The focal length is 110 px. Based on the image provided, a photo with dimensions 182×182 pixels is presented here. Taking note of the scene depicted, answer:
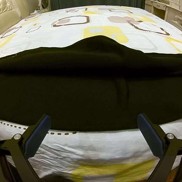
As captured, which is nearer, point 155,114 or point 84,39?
point 155,114

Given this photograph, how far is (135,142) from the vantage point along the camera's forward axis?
0.14 m

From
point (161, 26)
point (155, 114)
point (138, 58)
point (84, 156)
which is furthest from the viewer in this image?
point (161, 26)

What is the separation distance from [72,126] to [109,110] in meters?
0.07

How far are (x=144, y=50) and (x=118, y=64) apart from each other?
0.18m

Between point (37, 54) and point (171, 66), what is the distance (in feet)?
1.12

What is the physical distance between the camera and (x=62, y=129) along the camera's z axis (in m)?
0.16

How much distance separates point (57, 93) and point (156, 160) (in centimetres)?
22.1

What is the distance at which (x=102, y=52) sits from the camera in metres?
0.23

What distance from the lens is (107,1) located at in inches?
78.59

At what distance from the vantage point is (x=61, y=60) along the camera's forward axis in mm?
222

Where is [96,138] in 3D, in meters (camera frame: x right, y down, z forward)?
(0.008, 0.073, 0.152)

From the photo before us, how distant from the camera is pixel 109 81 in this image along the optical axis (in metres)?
0.21

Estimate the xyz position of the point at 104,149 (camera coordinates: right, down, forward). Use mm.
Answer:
(20, 89, 143)

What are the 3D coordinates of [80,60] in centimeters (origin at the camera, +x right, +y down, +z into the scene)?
(-2.4, -6.4, 21.8)

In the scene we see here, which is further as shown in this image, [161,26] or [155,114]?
[161,26]

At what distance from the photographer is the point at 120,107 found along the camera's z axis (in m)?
0.17

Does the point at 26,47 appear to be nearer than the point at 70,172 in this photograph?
No

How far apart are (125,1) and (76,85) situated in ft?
10.17

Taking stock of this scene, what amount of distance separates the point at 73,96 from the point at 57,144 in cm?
9.0

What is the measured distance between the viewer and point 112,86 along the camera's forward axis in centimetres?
20.3

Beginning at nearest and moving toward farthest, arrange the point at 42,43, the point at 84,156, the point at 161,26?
the point at 84,156 < the point at 42,43 < the point at 161,26

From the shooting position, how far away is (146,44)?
328 mm
